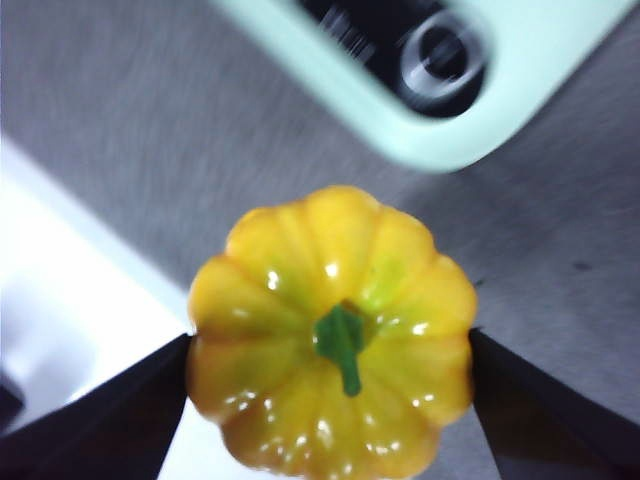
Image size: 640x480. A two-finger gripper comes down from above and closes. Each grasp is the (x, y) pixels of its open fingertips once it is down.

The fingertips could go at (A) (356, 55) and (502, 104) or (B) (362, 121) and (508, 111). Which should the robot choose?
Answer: A

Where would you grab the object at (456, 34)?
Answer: [[384, 36], [483, 98]]

